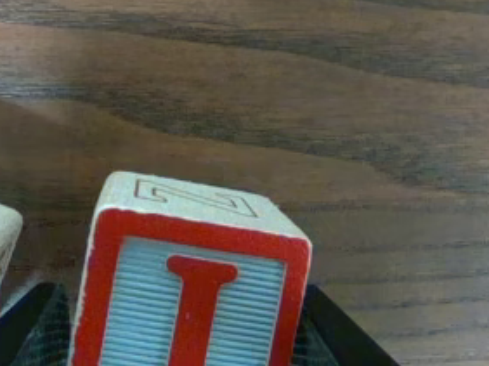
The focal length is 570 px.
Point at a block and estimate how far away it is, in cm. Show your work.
Pixel: (196, 266)
Opposite edges: (80, 290), (295, 327)
Apparent span = sqrt((295 - 80)^2 + (327 - 290)^2) = 218 px
Physical span: about 3.0 cm
Depth = focal length * physical span / apparent span = 570 * 3.0 / 218 = 7.8 cm
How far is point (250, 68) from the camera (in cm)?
10.4
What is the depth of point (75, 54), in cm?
10.2
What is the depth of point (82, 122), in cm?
10.3
